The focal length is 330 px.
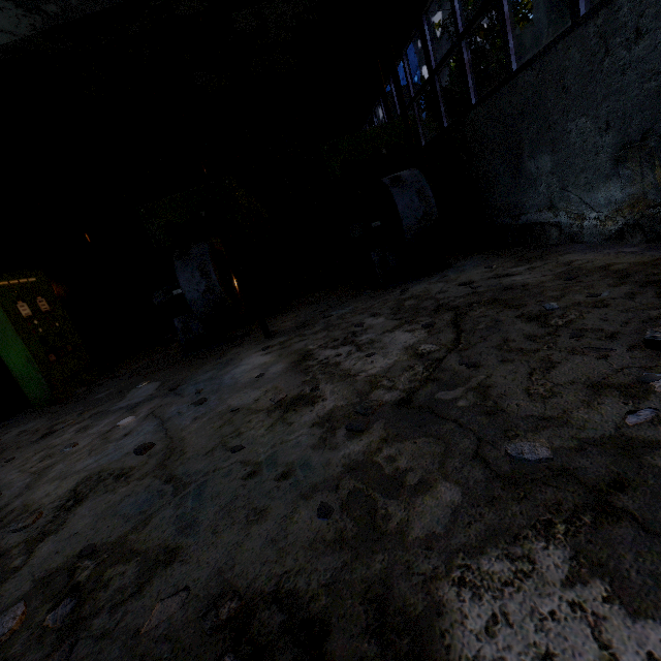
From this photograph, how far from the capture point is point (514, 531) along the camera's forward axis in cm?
130

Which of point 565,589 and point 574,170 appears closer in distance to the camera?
point 565,589

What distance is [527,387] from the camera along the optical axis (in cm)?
212

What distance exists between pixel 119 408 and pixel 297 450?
3.53m

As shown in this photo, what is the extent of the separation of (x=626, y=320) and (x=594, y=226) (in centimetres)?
290

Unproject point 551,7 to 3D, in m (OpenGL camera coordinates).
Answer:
(5.87, 8.60, -8.80)

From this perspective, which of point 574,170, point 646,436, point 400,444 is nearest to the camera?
point 646,436

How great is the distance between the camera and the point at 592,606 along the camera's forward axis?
1.01 m

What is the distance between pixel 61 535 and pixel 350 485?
2.04 meters

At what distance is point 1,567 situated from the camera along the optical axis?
2.11 meters

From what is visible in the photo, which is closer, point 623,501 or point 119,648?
point 623,501

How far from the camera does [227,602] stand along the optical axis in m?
1.37

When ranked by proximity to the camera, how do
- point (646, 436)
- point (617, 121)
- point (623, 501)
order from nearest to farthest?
point (623, 501), point (646, 436), point (617, 121)

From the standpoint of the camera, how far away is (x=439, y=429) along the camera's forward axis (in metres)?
2.01

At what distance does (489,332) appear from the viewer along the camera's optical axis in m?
3.07

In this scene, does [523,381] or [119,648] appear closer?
[119,648]

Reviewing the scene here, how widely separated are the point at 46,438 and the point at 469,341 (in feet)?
17.4

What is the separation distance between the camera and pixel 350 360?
3.49 m

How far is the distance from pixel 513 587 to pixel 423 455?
745 millimetres

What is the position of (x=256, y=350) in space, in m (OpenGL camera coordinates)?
(-1.14, -0.31, -5.09)

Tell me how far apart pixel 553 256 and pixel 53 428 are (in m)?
7.53

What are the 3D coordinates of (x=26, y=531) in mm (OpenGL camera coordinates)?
(-2222, -1467, -2414)

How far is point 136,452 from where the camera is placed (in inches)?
118
